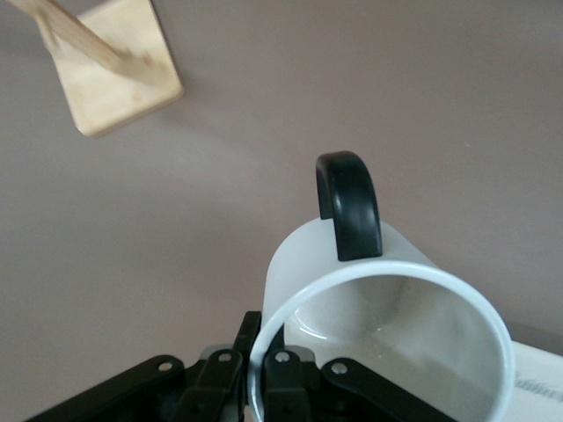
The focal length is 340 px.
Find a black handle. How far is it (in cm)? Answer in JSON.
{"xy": [345, 186], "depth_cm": 12.3}
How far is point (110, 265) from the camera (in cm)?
47.5
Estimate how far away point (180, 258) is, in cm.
46.2
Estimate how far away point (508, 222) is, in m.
0.408
